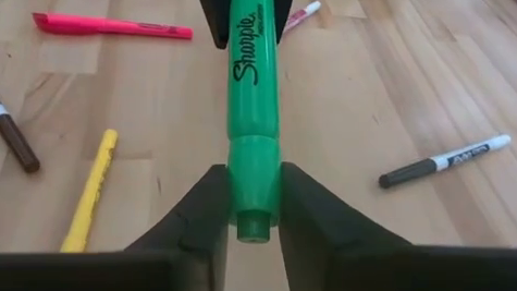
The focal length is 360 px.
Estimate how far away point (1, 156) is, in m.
0.22
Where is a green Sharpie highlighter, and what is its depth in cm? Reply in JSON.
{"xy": [251, 63], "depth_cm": 11.6}
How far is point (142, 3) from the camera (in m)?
0.34
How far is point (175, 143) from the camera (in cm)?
24.7
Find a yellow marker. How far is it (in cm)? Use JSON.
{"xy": [90, 190], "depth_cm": 20.9}
